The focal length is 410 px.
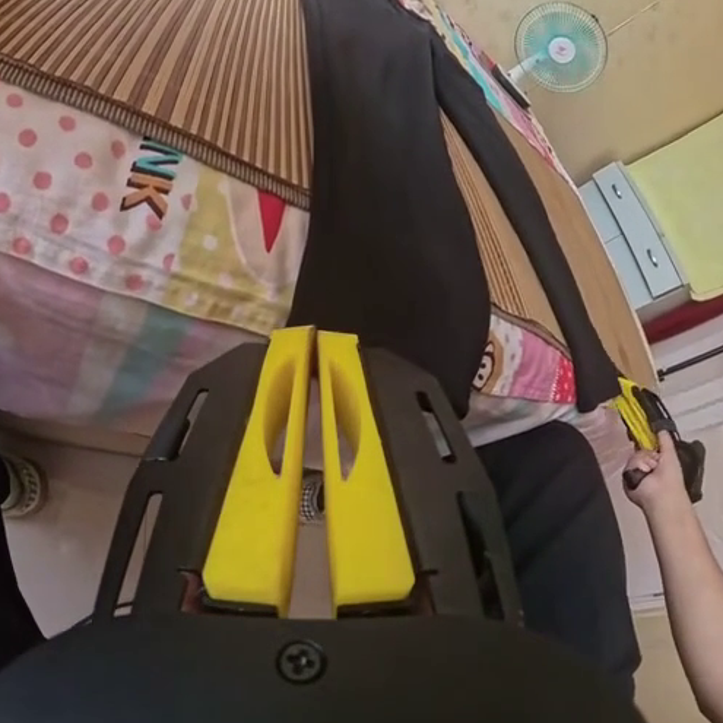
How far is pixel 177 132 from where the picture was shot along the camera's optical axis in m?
0.264

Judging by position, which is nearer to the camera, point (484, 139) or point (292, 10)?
point (292, 10)

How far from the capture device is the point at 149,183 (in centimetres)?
25.2

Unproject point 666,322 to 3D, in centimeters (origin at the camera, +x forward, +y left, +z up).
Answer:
(281.1, -245.9, 28.6)

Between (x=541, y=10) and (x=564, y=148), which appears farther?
(x=564, y=148)

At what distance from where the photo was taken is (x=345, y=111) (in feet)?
1.464

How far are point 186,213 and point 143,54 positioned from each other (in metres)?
0.170

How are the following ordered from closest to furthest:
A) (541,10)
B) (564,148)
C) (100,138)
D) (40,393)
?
(100,138)
(40,393)
(541,10)
(564,148)

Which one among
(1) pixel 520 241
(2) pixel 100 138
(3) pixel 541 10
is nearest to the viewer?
(2) pixel 100 138

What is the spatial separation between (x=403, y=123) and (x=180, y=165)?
0.428 m

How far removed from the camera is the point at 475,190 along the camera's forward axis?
718 millimetres

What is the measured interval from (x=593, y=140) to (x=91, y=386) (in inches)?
142.50

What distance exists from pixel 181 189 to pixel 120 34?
0.182 m

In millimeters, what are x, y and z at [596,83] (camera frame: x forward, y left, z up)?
(2241, -1701, 1899)

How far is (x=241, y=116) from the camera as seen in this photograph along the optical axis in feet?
1.054

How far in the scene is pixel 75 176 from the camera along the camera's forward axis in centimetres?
21.4

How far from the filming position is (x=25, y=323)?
0.261 m

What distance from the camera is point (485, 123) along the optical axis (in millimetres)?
963

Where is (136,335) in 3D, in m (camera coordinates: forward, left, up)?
(0.299, 0.180, 0.020)

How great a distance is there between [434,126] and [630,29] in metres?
2.653

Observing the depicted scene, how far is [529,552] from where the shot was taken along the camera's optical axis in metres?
0.513

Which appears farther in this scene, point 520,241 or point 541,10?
point 541,10

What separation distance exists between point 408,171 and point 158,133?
1.136ft
